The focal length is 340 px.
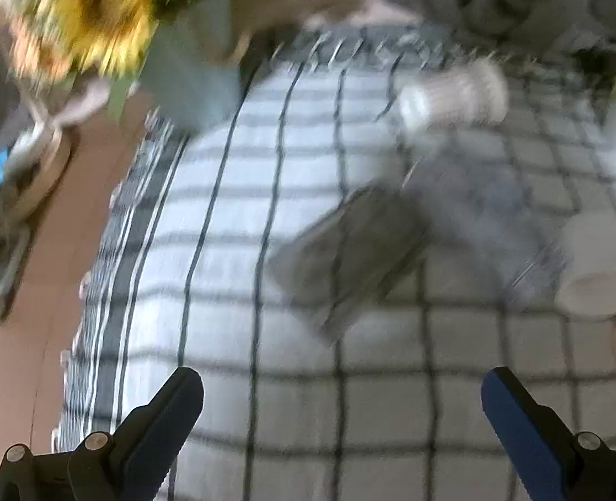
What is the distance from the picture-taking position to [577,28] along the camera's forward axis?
0.290 m

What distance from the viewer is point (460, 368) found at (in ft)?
0.668

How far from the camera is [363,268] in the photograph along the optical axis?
250mm

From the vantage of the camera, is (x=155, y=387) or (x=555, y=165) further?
(x=555, y=165)

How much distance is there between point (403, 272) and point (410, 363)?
0.068 m

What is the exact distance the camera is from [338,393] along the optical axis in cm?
21.0

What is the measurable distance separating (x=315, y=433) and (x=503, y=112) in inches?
13.04

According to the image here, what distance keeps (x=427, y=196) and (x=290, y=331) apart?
0.441 feet

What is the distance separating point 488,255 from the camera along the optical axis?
18.9 cm

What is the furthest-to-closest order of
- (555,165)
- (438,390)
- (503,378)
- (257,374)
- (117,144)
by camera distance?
(117,144) > (555,165) > (257,374) > (438,390) > (503,378)

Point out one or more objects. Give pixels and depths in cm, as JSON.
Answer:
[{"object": "sunflower vase", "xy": [192, 64], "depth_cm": 28.3}, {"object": "white cup", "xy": [599, 262], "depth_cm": 16.4}, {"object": "checked cloth", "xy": [319, 451], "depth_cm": 19.3}]

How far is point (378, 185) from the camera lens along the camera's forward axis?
0.292 metres

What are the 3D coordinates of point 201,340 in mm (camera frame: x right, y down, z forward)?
(-83, 67, 244)

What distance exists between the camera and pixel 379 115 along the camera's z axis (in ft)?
1.114

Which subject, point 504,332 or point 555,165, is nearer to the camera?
point 504,332

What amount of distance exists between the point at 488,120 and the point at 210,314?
31.7 cm

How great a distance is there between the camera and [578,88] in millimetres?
329

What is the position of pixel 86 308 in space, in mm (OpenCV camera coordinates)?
(-218, 51, 277)
